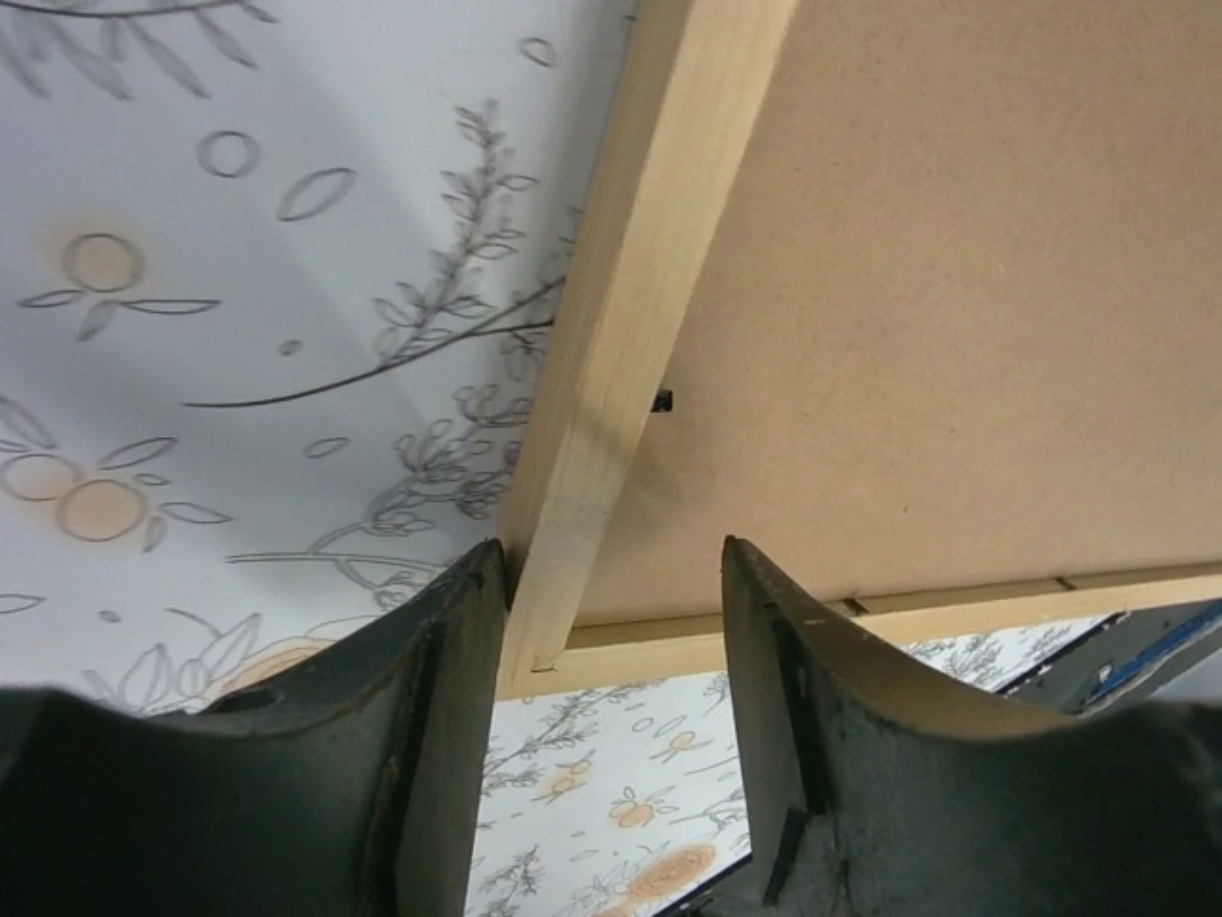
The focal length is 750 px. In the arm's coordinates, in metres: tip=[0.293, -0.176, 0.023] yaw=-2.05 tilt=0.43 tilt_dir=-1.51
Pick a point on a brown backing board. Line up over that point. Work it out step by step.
Brown backing board: pixel (944, 377)
Going straight down, the gripper lands at: (609, 554)
Gap right in the image ~ 0.082 m
Gap up in the image ~ 0.019 m
Image right, in the arm's axes = (cos(yaw), sin(yaw)) = (cos(-2.05), sin(-2.05)) = (-0.461, -0.887)
Image up, in the arm's axes = (-sin(yaw), cos(yaw)) = (0.887, -0.461)
Move = gap right * image right + gap up * image up = 0.082 * (-0.461, -0.887) + 0.019 * (0.887, -0.461) = (-0.021, -0.081) m
Goal = tip + move = (0.293, -0.176) + (-0.021, -0.081) = (0.272, -0.257) m
Length of the move = sqrt((-0.021)**2 + (-0.081)**2) = 0.084 m
Already lined up (within 0.02 m)? 0.084 >= 0.02, so no
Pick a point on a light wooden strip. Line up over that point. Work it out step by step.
Light wooden strip: pixel (697, 71)
Going straight down, the gripper lands at: (609, 554)
Gap right in the image ~ 0.013 m
Gap up in the image ~ 0.087 m
Image right, in the arm's axes = (cos(yaw), sin(yaw)) = (cos(-2.05), sin(-2.05)) = (-0.461, -0.887)
Image up, in the arm's axes = (-sin(yaw), cos(yaw)) = (0.887, -0.461)
Move = gap right * image right + gap up * image up = 0.013 * (-0.461, -0.887) + 0.087 * (0.887, -0.461) = (0.071, -0.052) m
Goal = tip + move = (0.293, -0.176) + (0.071, -0.052) = (0.364, -0.228) m
Length of the move = sqrt(0.071**2 + (-0.052)**2) = 0.088 m
Already lined up (within 0.02 m)? 0.088 >= 0.02, so no
